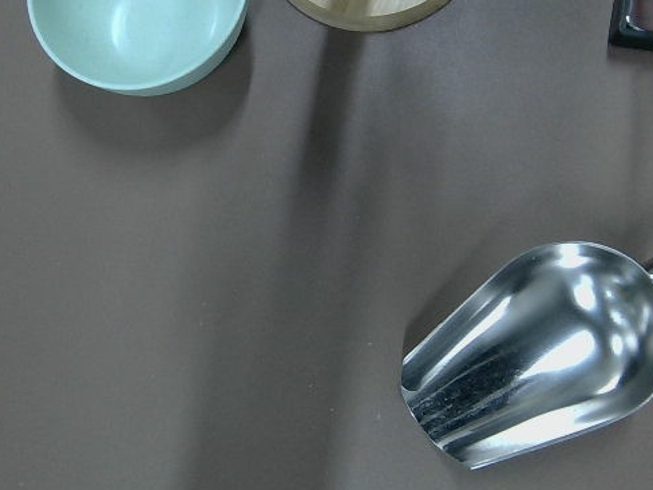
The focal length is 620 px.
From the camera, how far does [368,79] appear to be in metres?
0.40

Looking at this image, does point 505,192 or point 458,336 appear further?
point 505,192

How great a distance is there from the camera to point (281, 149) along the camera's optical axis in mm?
394

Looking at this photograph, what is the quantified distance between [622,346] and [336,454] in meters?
0.17

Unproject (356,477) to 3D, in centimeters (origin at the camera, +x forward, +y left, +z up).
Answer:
(37.0, -1.8, -13.6)

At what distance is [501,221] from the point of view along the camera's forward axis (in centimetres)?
37.9

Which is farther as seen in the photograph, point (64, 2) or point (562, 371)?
point (64, 2)

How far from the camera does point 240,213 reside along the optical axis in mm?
392

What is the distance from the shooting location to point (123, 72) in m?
0.39

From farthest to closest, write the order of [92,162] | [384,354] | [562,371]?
1. [92,162]
2. [384,354]
3. [562,371]

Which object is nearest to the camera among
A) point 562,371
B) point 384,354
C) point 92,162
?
point 562,371

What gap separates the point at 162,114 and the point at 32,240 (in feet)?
0.39

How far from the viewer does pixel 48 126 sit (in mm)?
408

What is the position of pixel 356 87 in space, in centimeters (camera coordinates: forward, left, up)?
(39.5, -1.9, 10.1)

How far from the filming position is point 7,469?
0.39 meters

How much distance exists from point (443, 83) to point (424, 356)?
0.17 m

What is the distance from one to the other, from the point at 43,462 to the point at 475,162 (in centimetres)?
32.7

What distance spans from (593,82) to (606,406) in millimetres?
193

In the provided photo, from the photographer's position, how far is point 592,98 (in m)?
0.38

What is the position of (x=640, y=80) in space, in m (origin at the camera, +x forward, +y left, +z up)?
(0.381, -0.192, 0.101)

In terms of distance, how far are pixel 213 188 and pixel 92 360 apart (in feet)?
0.43

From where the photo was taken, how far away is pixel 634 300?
33.0cm
